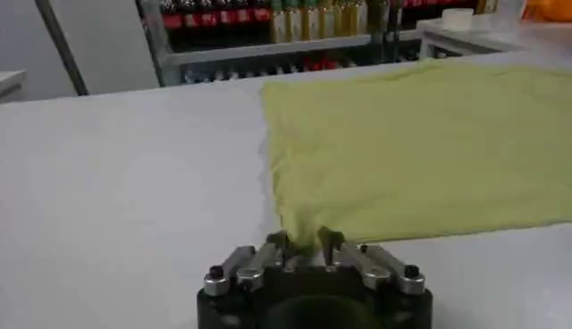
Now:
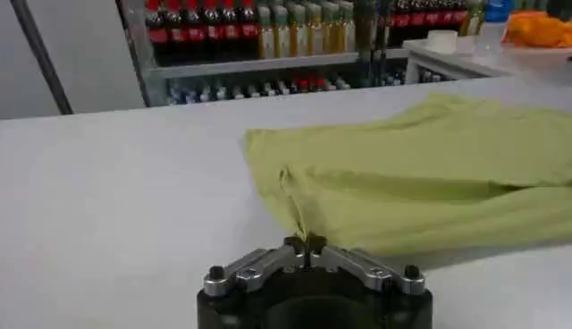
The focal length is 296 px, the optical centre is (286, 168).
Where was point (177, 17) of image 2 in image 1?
[190, 2]
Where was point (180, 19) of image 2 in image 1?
[193, 4]
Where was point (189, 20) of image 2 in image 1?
[202, 5]
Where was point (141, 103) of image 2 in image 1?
[157, 86]
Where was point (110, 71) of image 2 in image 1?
[126, 59]
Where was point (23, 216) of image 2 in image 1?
[58, 178]
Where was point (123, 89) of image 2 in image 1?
[139, 78]
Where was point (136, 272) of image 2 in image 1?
[160, 220]
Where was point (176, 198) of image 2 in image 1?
[194, 161]
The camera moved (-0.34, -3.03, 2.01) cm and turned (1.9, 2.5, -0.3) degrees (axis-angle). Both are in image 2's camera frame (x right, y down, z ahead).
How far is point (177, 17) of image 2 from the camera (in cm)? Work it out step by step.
In image 1: (190, 2)
Lens distortion: small
Without the rotation = (190, 2) rotated by (-1.9, -2.5, 0.3) degrees = (178, 12)
Disparity in y = 12 - 17 = -5 px, too small to triangulate
Depth ≈ 115.3 cm
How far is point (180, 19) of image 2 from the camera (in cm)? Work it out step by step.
In image 1: (193, 4)
Lens distortion: small
Without the rotation = (193, 4) rotated by (-1.9, -2.5, 0.3) degrees = (181, 14)
Disparity in y = 14 - 19 = -5 px, too small to triangulate
Depth ≈ 115.5 cm
